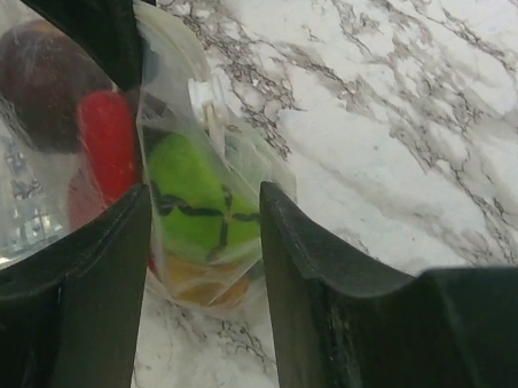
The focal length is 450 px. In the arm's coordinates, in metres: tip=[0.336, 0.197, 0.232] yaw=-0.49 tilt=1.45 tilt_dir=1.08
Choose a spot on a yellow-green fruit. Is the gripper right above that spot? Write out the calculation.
Yellow-green fruit: at (208, 220)
Where the gripper would land: (212, 283)
Offset right in the image ~ -0.001 m
Offset up in the image ~ 0.017 m
Image right, in the arm's axes = (cos(yaw), sin(yaw)) = (cos(-0.49), sin(-0.49)) = (0.882, -0.471)
Image up, in the arm's axes = (-sin(yaw), cos(yaw)) = (0.471, 0.882)
Move = offset right * image right + offset up * image up = -0.001 * (0.882, -0.471) + 0.017 * (0.471, 0.882) = (0.007, 0.015) m
New position = tip + move = (0.336, 0.197) + (0.007, 0.015) = (0.343, 0.212) m
Distance to move = sqrt(0.007**2 + 0.015**2) = 0.017 m
Lined up (within 0.02 m)? 0.017 < 0.02, so yes
